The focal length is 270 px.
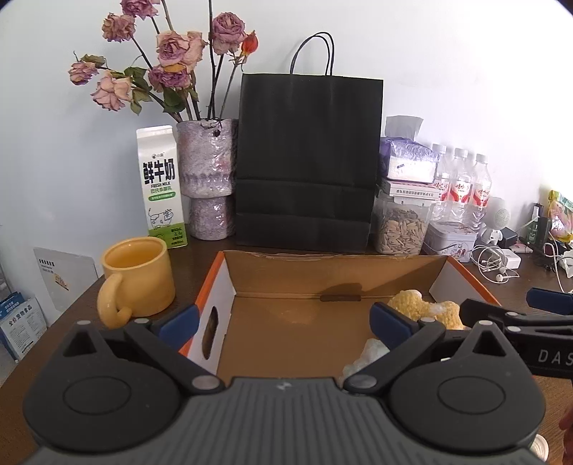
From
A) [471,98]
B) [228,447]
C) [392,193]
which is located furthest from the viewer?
[471,98]

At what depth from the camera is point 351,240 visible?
1.627ft

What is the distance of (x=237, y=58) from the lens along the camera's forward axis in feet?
0.977

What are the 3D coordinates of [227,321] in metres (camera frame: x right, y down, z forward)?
(-0.069, 0.100, 0.308)

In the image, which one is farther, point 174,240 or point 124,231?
point 124,231

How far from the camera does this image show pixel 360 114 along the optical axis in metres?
0.408

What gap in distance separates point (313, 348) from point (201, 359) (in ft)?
0.422

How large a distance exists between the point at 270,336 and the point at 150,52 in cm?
65.6

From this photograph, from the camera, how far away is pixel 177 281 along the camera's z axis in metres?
0.392

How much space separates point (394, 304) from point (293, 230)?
0.263 m

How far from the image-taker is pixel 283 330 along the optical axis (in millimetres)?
305

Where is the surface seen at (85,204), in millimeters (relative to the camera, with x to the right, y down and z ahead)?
(-609, -105, 649)

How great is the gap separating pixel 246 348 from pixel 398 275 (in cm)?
22.8

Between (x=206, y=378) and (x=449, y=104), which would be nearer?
(x=206, y=378)

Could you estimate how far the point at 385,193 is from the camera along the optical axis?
1.430 feet

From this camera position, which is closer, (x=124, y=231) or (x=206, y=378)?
(x=206, y=378)

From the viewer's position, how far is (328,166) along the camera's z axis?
453 mm

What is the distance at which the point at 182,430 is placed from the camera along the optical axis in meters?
0.040

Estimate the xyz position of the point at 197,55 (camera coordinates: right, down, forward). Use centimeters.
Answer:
(-13.4, -28.3, 32.7)

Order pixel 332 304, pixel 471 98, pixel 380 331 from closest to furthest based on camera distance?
pixel 380 331 → pixel 332 304 → pixel 471 98

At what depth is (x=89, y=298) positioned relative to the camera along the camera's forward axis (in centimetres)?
32.3

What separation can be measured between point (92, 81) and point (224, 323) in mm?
736

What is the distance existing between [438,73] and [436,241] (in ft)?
1.254
